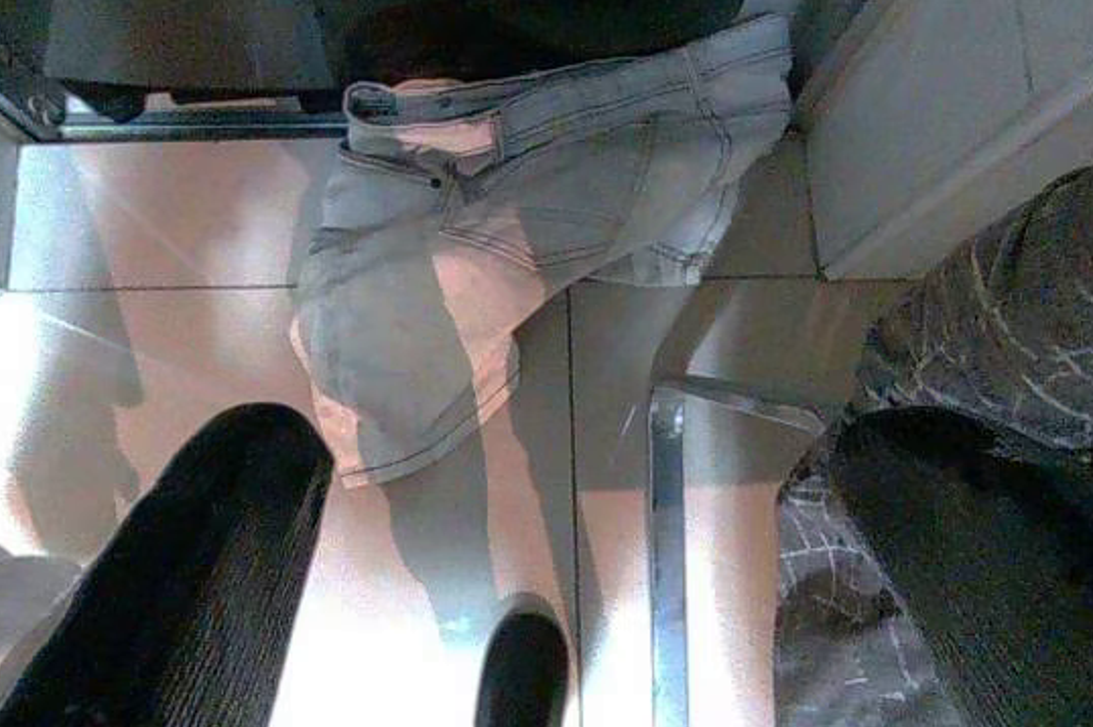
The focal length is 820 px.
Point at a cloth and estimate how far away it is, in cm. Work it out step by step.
Pixel: (476, 197)
Edges: (297, 294), (728, 224)
Apparent size = sqrt((728 - 297)^2 + (294 - 224)^2) = 437 px
Physical size ≈ 33.3 cm
Depth = focal length * physical size / apparent size = 820 * 33.3 / 437 = 62.5 cm
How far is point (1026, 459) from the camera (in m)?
0.075
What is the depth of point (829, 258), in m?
0.640
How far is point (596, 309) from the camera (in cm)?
66.0
